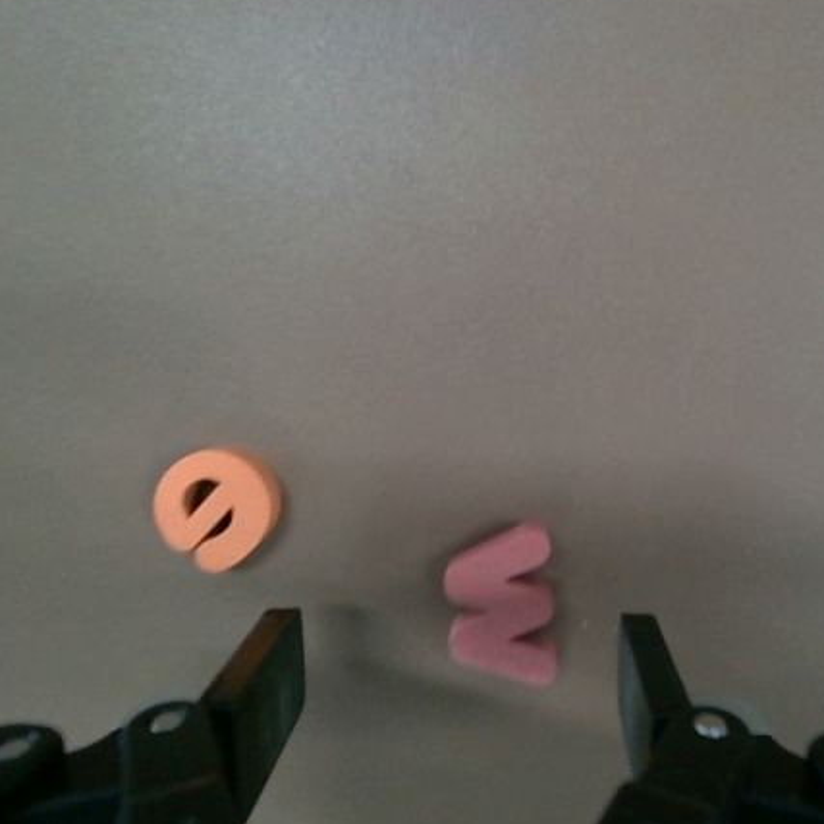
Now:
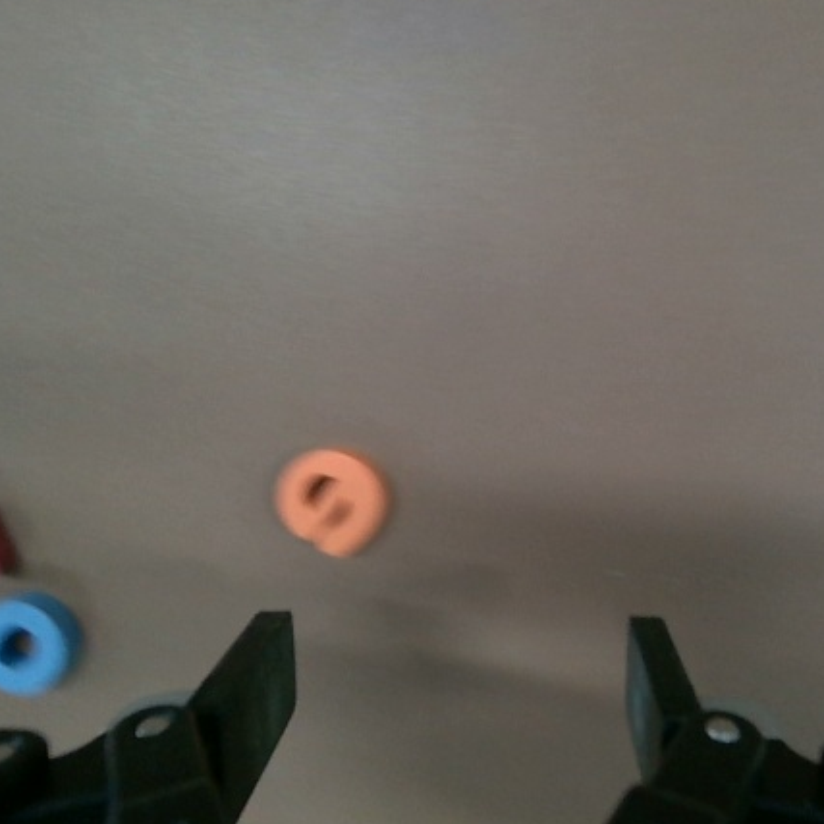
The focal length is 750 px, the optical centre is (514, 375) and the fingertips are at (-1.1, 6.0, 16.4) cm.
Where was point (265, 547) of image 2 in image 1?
[133, 561]
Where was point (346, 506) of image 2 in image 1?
[230, 513]
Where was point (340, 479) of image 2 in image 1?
[225, 483]
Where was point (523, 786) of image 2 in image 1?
out of view
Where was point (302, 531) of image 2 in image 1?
[177, 542]
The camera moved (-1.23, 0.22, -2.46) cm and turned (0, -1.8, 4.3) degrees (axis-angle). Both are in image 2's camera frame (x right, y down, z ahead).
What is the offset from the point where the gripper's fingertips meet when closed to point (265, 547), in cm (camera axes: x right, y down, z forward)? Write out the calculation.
Same point in image 1: (133, 561)
Lens distortion: small
Without the rotation = (133, 561) rotated by (0, 1.8, -4.3) degrees = (177, 585)
Parallax in x = 177 - 265 = -88 px
Pixels from centre = 177 - 514 = -337 px
Depth = (focal length * move right - pixels from centre * move ahead) / parallax = (750 * (-1.23) - (-337) * (-2.46)) / (-88) = (-922.5 - 829.02) / (-88) = -1751.52 / (-88) = 19.9 cm
Right of the camera = (x - centre x) * depth / focal length = (265 - 514) * 19.9 / 750 = -6.6 cm
Down from the camera = (y - centre y) * depth / focal length = (547 - 375) * 19.9 / 750 = 4.6 cm
From the fingertips = (right, down, depth) - fingertips = (-6.6, 4.6, 19.9) - (-1.1, 6.0, 16.4) = (-5.5, -1.4, 3.5) cm
Between the fingers? no
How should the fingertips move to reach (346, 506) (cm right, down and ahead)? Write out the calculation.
Same point in image 1: (230, 513)
Lens distortion: small
Without the rotation = (230, 513) rotated by (0, 1.8, -4.3) degrees = (268, 531)
Parallax in x = 268 - 346 = -78 px
Pixels from centre = 268 - 514 = -246 px
Depth = (focal length * move right - pixels from centre * move ahead) / parallax = (750 * (-1.23) - (-246) * (-2.46)) / (-78) = (-922.5 - 605.16) / (-78) = -1527.66 / (-78) = 19.6 cm
Right of the camera = (x - centre x) * depth / focal length = (346 - 514) * 19.6 / 750 = -4.4 cm
Down from the camera = (y - centre y) * depth / focal length = (506 - 375) * 19.6 / 750 = 3.4 cm
From the fingertips = (right, down, depth) - fingertips = (-4.4, 3.4, 19.6) - (-1.1, 6.0, 16.4) = (-3.3, -2.6, 3.2) cm
Between the fingers? no
